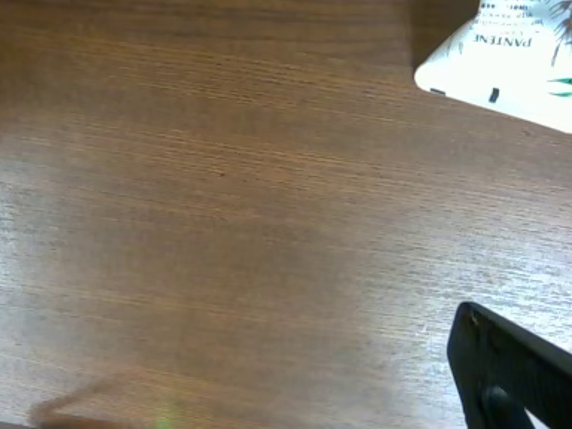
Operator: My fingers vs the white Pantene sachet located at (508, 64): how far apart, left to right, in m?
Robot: Right: 0.126 m
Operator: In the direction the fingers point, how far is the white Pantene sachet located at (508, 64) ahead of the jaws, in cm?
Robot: 13.1 cm
